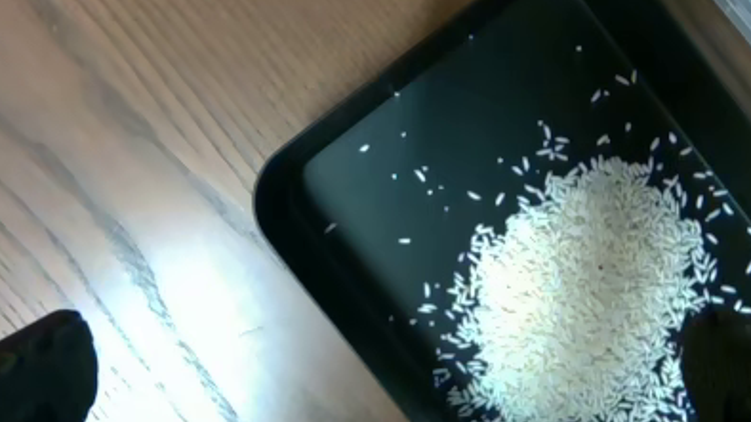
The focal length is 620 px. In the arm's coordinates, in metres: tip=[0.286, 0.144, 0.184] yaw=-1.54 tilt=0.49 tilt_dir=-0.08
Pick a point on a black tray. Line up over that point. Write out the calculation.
Black tray: at (567, 27)
Going straight down, the gripper lands at: (356, 209)
Gap right in the picture ~ 0.099 m
Gap up in the picture ~ 0.085 m
Picture right, in the arm's axes = (cos(yaw), sin(yaw)) = (cos(-1.54), sin(-1.54)) = (0.031, -1.000)
Picture up, in the arm's axes = (-sin(yaw), cos(yaw)) = (1.000, 0.031)
Move = gap right * picture right + gap up * picture up = 0.099 * (0.031, -1.000) + 0.085 * (1.000, 0.031) = (0.088, -0.096) m
Target = tip + move = (0.286, 0.144) + (0.088, -0.096) = (0.374, 0.048) m
Length of the move = sqrt(0.088**2 + (-0.096)**2) = 0.130 m
Lined up already (within 0.02 m)? 0.130 >= 0.02, so no
